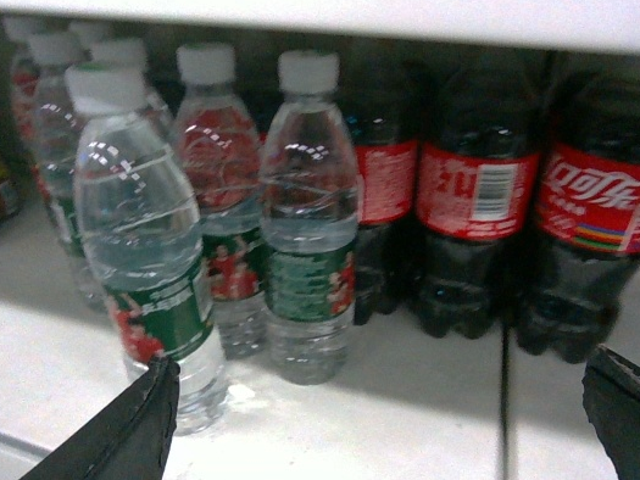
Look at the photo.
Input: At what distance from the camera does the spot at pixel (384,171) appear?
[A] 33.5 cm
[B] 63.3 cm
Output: [A] 33.5 cm
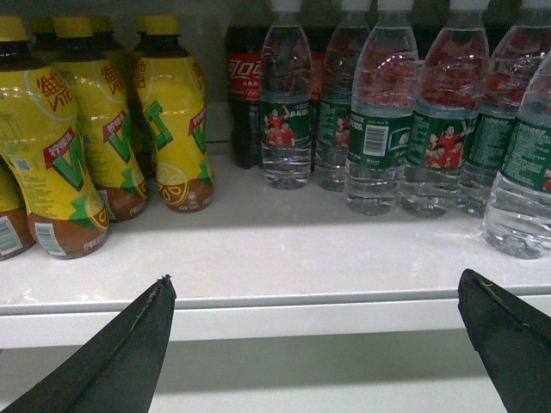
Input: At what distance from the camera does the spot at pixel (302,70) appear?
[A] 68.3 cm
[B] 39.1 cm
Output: [B] 39.1 cm
